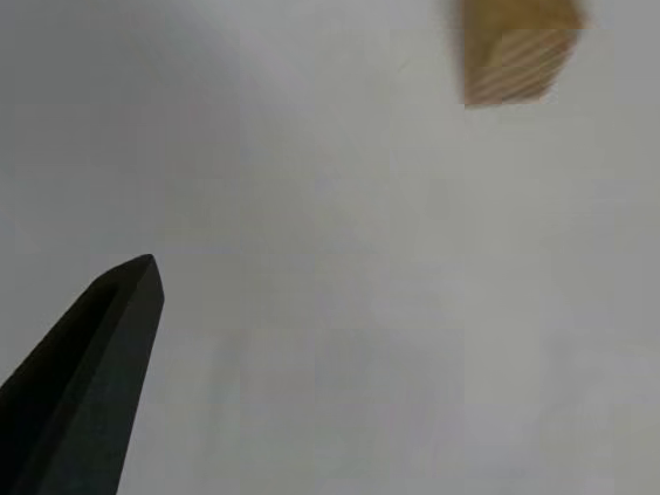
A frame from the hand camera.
The 3D distance between the spot at (x=394, y=334) and the spot at (x=166, y=469) comes to 0.09 m.
The wedge at (x=516, y=11) lies at a distance from the spot at (x=215, y=449) of about 0.16 m.
The wedge at (x=516, y=11) lies at roughly 0.20 m from the camera.
In this image, the depth of the spot at (x=166, y=469) is roughly 0.24 m.
The vector from the spot at (x=339, y=157) to the spot at (x=432, y=112) has a length of 0.03 m.
Seen from the camera, the spot at (x=215, y=449) lies at a depth of 0.25 m.
The spot at (x=339, y=157) lies at roughly 0.22 m from the camera.
Seen from the camera, of the spot at (x=541, y=334) and the spot at (x=432, y=112) the further one is the spot at (x=541, y=334).
